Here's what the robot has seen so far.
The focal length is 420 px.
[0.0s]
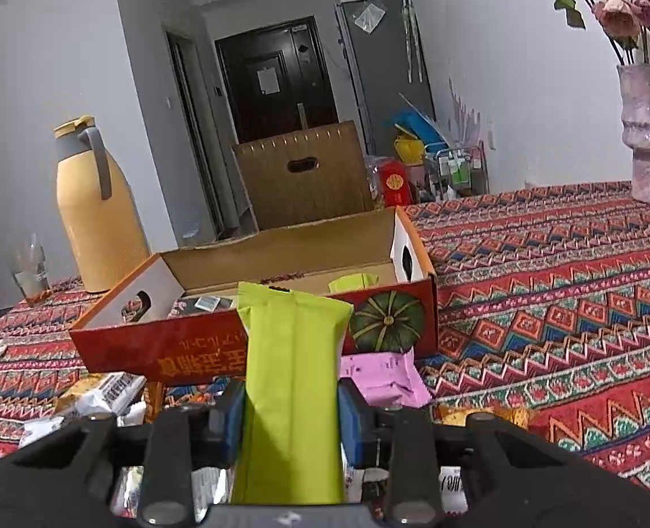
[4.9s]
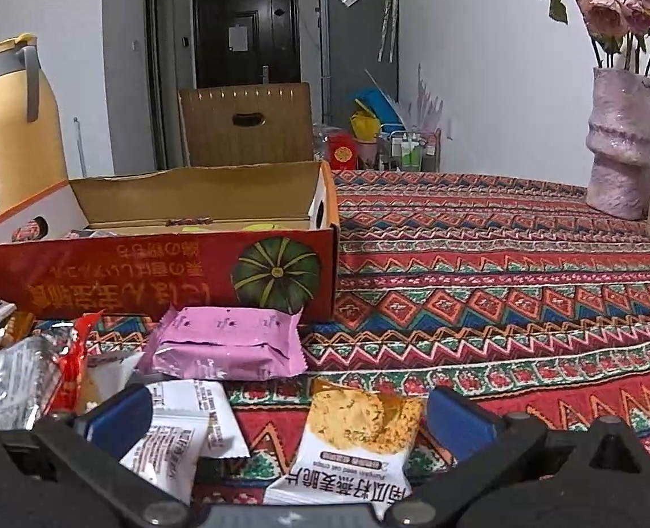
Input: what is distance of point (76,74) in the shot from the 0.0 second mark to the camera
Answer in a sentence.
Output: From where the picture was taken, point (76,74) in the shot from the 0.0 second mark is about 2.46m away.
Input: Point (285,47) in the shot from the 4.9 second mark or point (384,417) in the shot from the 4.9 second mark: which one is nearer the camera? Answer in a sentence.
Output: Depth-wise, of point (285,47) in the shot from the 4.9 second mark and point (384,417) in the shot from the 4.9 second mark, the nearer is point (384,417) in the shot from the 4.9 second mark.
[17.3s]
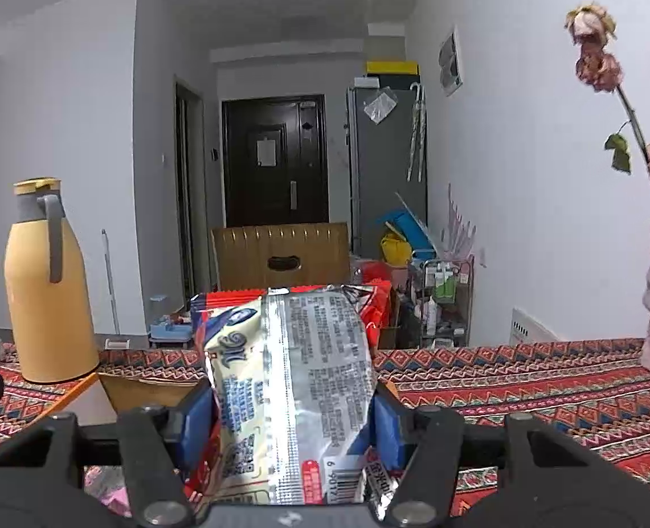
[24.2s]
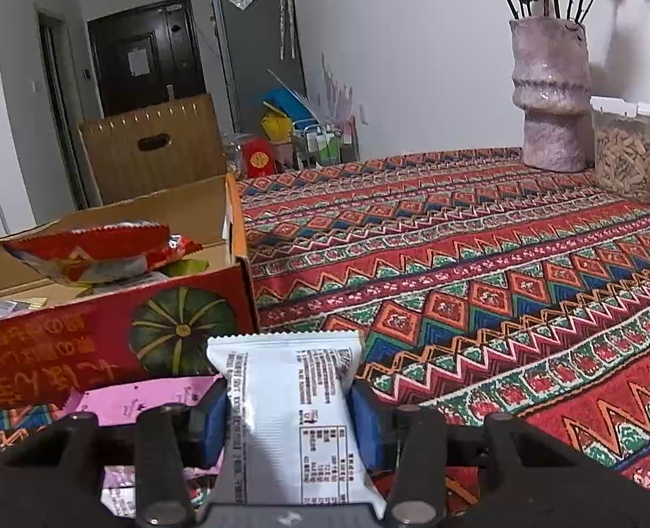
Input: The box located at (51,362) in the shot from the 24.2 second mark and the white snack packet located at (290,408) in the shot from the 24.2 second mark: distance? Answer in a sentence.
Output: The segment joining the box located at (51,362) in the shot from the 24.2 second mark and the white snack packet located at (290,408) in the shot from the 24.2 second mark has a length of 0.16m.
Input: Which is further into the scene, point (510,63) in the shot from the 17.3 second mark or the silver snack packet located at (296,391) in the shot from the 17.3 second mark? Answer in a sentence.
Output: Given point (510,63) in the shot from the 17.3 second mark and the silver snack packet located at (296,391) in the shot from the 17.3 second mark, the farther one from the lens is point (510,63) in the shot from the 17.3 second mark.
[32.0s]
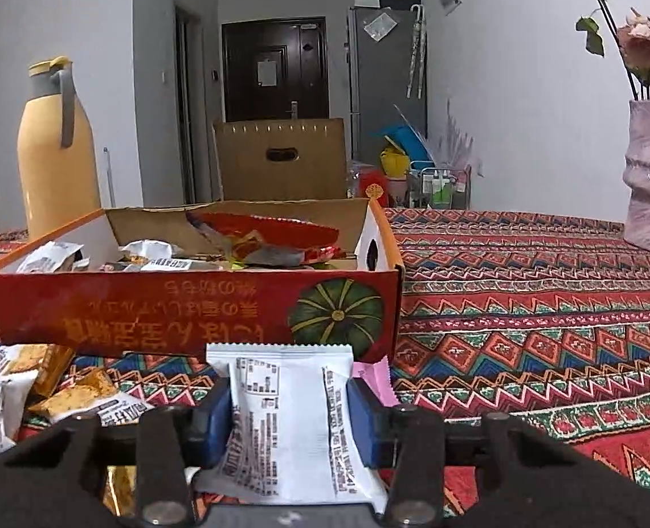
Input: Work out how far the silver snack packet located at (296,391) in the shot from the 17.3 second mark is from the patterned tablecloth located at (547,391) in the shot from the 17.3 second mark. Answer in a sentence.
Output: A string stretched from the silver snack packet located at (296,391) in the shot from the 17.3 second mark to the patterned tablecloth located at (547,391) in the shot from the 17.3 second mark would measure 0.51m.
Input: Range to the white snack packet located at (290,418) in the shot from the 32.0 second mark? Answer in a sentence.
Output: From the look of it, the white snack packet located at (290,418) in the shot from the 32.0 second mark is 0.12m from the camera.
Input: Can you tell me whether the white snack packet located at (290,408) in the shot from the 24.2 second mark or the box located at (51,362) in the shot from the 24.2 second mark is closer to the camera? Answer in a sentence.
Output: Of the two, the white snack packet located at (290,408) in the shot from the 24.2 second mark and the box located at (51,362) in the shot from the 24.2 second mark, the one nearest the camera is the white snack packet.
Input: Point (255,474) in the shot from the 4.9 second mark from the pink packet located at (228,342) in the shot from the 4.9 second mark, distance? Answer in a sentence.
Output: The distance from point (255,474) in the shot from the 4.9 second mark to the pink packet located at (228,342) in the shot from the 4.9 second mark is 0.08m.
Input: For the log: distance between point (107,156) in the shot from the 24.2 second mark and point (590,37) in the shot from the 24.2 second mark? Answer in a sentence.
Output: The distance of point (107,156) in the shot from the 24.2 second mark from point (590,37) in the shot from the 24.2 second mark is about 1.15m.
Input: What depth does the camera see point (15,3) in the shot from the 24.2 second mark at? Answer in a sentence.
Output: The distance from the camera to point (15,3) in the shot from the 24.2 second mark is 2.00m.
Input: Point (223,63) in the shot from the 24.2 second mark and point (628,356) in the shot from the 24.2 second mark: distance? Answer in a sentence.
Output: A straight line from point (223,63) in the shot from the 24.2 second mark to point (628,356) in the shot from the 24.2 second mark would be 3.05m long.
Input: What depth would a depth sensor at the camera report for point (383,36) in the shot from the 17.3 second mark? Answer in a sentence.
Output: Point (383,36) in the shot from the 17.3 second mark has a depth from the camera of 3.41m.
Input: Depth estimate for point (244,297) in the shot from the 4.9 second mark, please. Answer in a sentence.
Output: The picture puts point (244,297) in the shot from the 4.9 second mark at a depth of 0.28m.
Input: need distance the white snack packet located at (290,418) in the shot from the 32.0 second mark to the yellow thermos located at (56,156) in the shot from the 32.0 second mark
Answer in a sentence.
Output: The vector from the white snack packet located at (290,418) in the shot from the 32.0 second mark to the yellow thermos located at (56,156) in the shot from the 32.0 second mark has a length of 0.63m.
